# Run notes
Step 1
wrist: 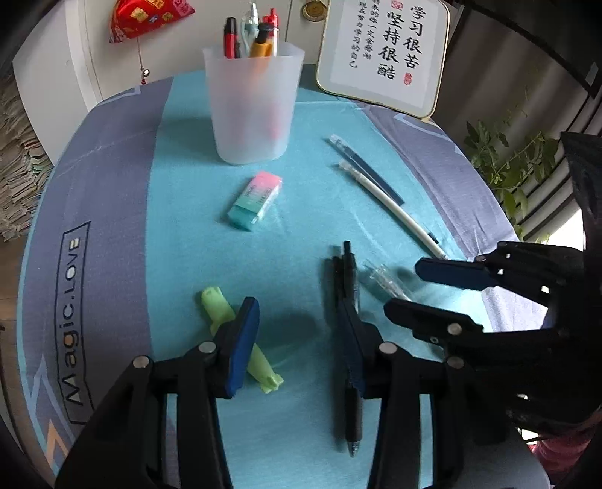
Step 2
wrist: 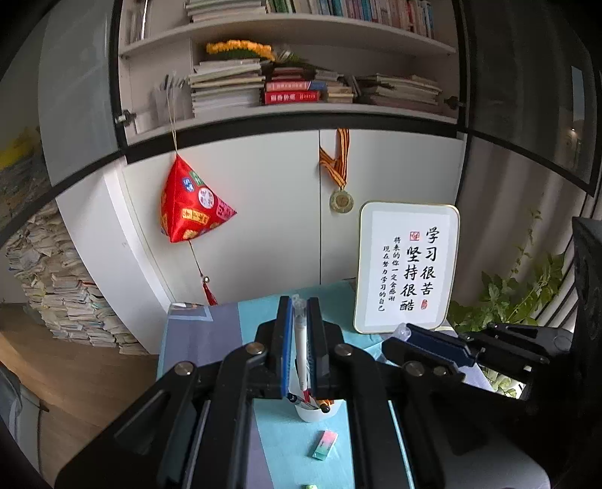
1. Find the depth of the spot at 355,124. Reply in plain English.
525 mm, roughly.
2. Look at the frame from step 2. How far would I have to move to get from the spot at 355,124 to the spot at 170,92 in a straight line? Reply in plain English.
I'd say 476 mm.
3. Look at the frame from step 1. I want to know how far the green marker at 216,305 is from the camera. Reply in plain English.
It's about 120 mm away.
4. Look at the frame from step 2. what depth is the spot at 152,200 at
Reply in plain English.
Its depth is about 500 mm.
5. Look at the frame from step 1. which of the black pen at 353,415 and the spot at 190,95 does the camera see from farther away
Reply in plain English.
The spot at 190,95 is further away.
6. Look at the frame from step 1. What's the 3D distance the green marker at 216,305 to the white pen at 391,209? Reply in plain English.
Just about 149 mm.
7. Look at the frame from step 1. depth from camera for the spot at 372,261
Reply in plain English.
Looks like 156 mm.
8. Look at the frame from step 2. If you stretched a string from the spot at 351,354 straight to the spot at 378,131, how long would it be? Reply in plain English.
Looks like 601 mm.
